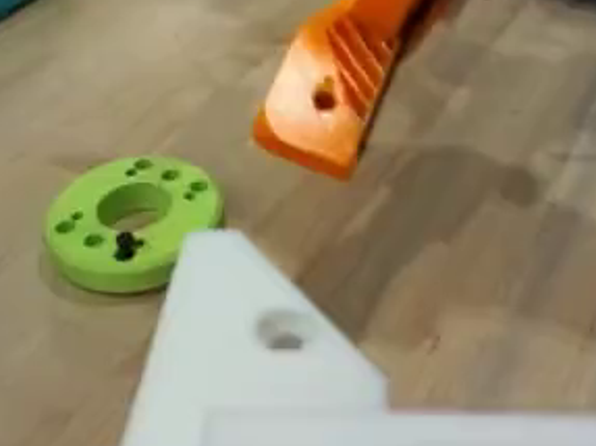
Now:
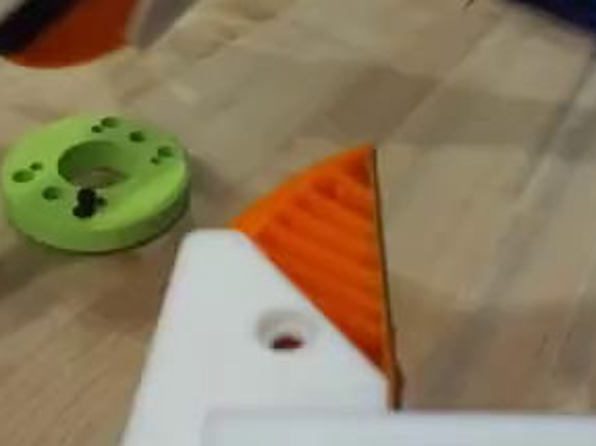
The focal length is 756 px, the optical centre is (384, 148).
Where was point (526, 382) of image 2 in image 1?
[574, 375]
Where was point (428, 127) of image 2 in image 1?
[456, 128]
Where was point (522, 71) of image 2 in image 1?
[547, 58]
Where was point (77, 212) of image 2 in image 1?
[118, 255]
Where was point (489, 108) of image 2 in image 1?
[516, 101]
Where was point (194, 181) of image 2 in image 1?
[227, 212]
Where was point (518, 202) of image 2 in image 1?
[552, 192]
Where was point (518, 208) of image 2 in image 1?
[553, 199]
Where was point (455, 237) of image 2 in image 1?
[491, 236]
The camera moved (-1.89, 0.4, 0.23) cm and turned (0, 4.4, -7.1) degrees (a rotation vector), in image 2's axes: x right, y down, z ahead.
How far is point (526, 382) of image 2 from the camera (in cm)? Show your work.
Same point in image 1: (574, 375)
Lens distortion: small
Without the rotation = (574, 375) rotated by (0, -4.4, 7.1) degrees = (485, 390)
Disparity in x = 485 - 526 = -41 px
Pixels from centre = 485 - 384 = 101 px
Depth = (focal length * move right - pixels from centre * move ahead) / disparity = (756 * (-1.89) - 101 * 0.23) / (-41) = (-1428.84 - 23.23) / (-41) = -1452.07 / (-41) = 35.4 cm
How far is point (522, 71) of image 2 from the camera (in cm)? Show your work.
Same point in image 1: (547, 58)
Lens distortion: small
Without the rotation = (547, 58) rotated by (0, -4.4, 7.1) degrees = (497, 76)
Disparity in x = 497 - 522 = -25 px
Pixels from centre = 497 - 384 = 113 px
Depth = (focal length * move right - pixels from centre * move ahead) / disparity = (756 * (-1.89) - 113 * 0.23) / (-25) = (-1428.84 - 25.99) / (-25) = -1454.83 / (-25) = 58.2 cm
